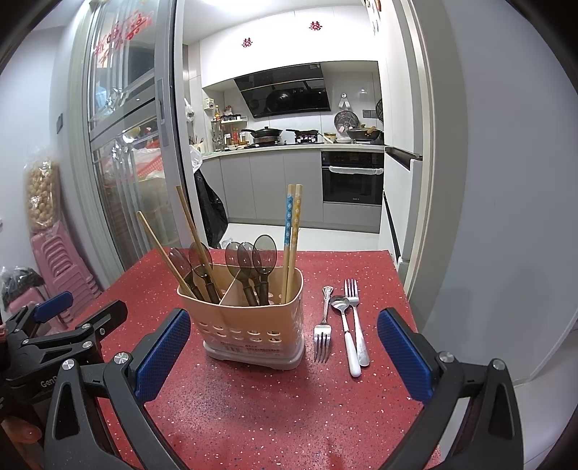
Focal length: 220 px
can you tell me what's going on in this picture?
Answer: a gripper with black and blue fingers is facing a red table with a beige holder full of utensils and some loose cutlery beside it, with a kitchen in the background.
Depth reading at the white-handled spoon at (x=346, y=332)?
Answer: Approximately 329 millimetres.
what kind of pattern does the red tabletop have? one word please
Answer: speckled
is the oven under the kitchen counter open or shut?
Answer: the oven is shut.
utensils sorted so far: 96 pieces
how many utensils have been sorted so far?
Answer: 96 pieces
